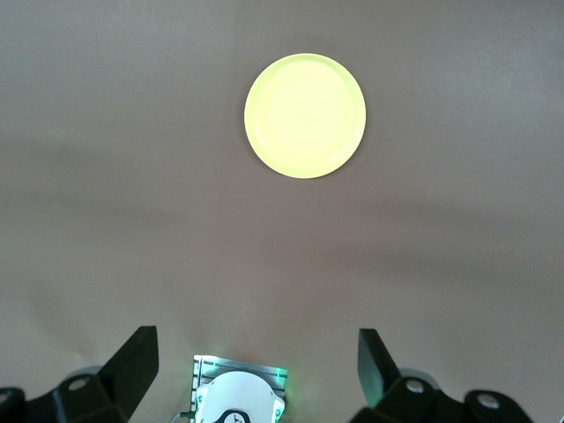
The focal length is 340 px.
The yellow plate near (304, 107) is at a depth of 52.8 cm.
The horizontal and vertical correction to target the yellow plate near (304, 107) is 4.6 cm right and 17.9 cm up.
